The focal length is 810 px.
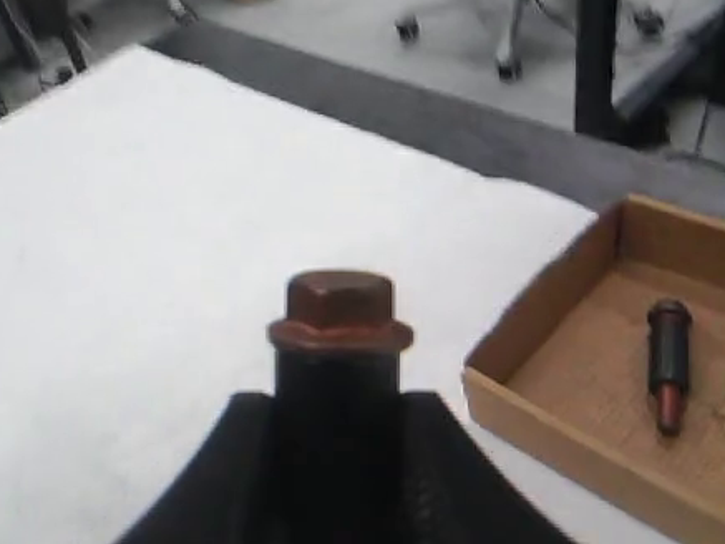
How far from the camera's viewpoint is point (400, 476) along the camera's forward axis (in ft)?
0.36

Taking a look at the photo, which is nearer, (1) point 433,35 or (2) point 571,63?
(2) point 571,63

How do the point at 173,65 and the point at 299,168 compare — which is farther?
the point at 173,65

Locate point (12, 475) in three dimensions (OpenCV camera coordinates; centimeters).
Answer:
(-18.3, 10.6, 42.8)

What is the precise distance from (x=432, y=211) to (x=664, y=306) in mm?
162

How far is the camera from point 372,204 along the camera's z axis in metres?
0.54

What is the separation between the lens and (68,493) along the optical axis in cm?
41.4

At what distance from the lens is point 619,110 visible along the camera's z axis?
1.69m

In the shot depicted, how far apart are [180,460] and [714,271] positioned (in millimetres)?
294

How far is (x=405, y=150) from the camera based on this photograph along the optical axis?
58.2 centimetres

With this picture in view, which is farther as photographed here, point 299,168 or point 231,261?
point 299,168

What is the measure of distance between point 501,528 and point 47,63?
249.4 centimetres

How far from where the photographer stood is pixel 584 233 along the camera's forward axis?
1.437ft

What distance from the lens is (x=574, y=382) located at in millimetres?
413

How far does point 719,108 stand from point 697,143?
0.398ft

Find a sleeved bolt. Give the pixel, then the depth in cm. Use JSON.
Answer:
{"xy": [334, 367], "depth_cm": 10.6}

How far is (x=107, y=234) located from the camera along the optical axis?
0.56 meters

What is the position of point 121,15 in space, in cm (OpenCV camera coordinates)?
(-77.2, -82.3, 256.6)
